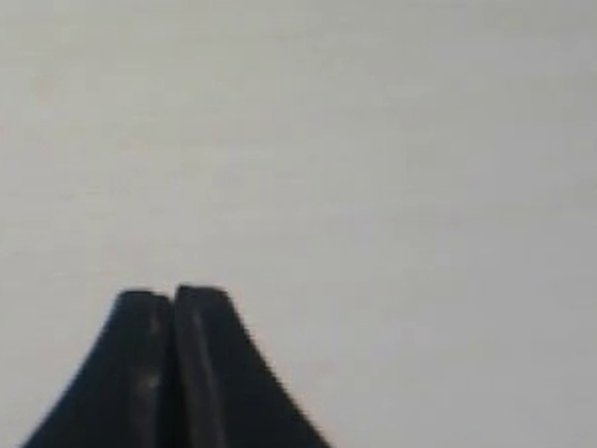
Query: How far are the point at (185, 96) and the point at (423, 104) from each other in mm?
Result: 110 mm
Query: Estimate, in the real 3D scene, the distance from the point at (409, 286) to the point at (8, 54). (Unit: mm)
Result: 236 mm
Query: Which lies at the greater depth: the point at (185, 96) or the point at (248, 278)?
Result: the point at (185, 96)
Query: At what distance from the camera does the point at (2, 32) appear in mm?
Result: 489 mm
Query: Depth-wise, the point at (409, 286) or the point at (8, 54): which comes first?
Result: the point at (409, 286)
Query: From this vantage point, how far off is the point at (502, 72) in mm?
Result: 481 mm
